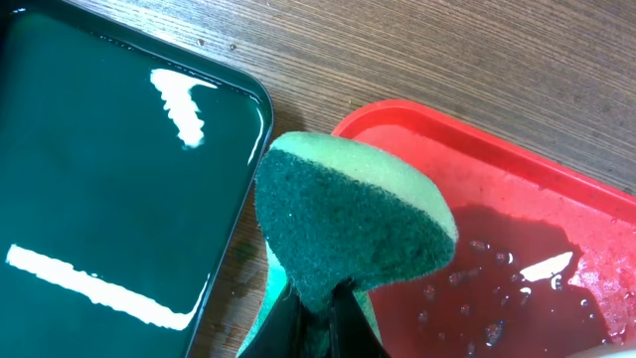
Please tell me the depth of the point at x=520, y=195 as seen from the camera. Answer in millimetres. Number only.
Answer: 229
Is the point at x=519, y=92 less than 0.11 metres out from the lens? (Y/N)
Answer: N
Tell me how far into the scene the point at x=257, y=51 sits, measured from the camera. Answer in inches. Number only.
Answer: 8.4
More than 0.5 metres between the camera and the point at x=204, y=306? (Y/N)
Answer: N
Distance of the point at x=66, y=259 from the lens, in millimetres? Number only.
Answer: 216
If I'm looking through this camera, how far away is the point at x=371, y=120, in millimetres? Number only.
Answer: 209
